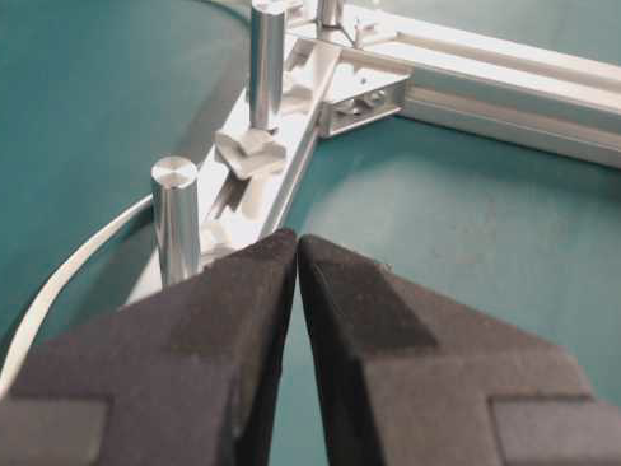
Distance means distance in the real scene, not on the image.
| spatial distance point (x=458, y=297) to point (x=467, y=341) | 202 millimetres. |
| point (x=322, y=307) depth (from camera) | 130 millimetres. |
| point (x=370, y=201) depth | 325 millimetres. |
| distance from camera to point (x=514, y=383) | 88 millimetres. |
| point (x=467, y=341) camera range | 98 millimetres. |
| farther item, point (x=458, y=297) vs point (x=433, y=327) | Point (x=458, y=297). |
